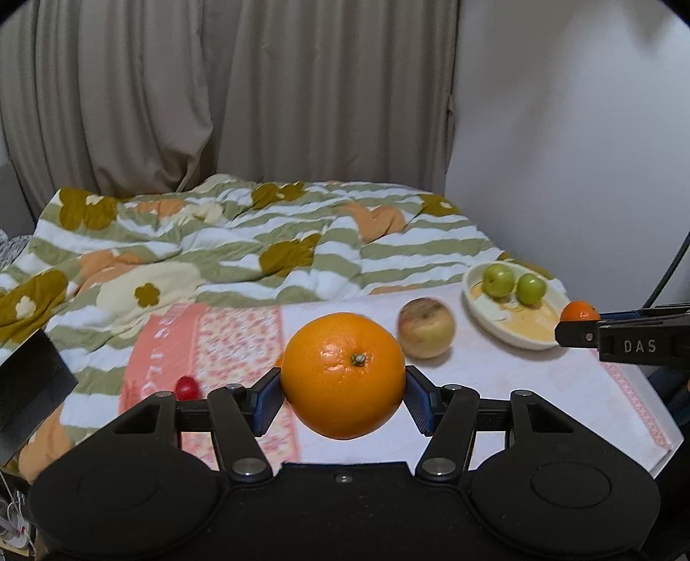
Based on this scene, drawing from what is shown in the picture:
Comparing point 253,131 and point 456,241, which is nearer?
point 456,241

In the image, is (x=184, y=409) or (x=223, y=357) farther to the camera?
(x=223, y=357)

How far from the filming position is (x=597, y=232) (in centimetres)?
73.2

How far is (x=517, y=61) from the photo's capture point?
0.816m

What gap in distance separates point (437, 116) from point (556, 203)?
752mm

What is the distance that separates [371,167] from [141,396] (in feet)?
4.868

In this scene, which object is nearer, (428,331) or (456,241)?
(428,331)

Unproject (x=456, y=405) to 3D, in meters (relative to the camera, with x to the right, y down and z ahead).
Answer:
(0.035, 0.033, 0.095)

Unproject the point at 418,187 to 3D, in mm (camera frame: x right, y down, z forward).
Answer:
(391, -606, 1619)

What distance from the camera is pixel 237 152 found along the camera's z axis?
4.206 feet

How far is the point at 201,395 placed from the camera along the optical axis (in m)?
0.315

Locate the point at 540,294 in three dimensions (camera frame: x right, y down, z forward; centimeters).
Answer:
(31.4, -1.1, 44.9)

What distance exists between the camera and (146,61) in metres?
0.801

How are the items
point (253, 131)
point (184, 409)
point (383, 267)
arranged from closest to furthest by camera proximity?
point (184, 409), point (383, 267), point (253, 131)

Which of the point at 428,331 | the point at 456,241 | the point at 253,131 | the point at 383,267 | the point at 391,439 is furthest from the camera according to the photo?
the point at 253,131

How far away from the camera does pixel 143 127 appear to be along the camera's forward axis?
99.4 centimetres

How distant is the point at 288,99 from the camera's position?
3.911 feet

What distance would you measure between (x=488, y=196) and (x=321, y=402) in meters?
1.327

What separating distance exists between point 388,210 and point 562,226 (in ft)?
1.982

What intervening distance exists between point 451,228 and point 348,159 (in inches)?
26.94

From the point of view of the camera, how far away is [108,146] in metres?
0.955

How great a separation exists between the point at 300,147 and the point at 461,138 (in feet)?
2.456

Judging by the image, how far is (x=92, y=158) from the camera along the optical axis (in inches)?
37.57
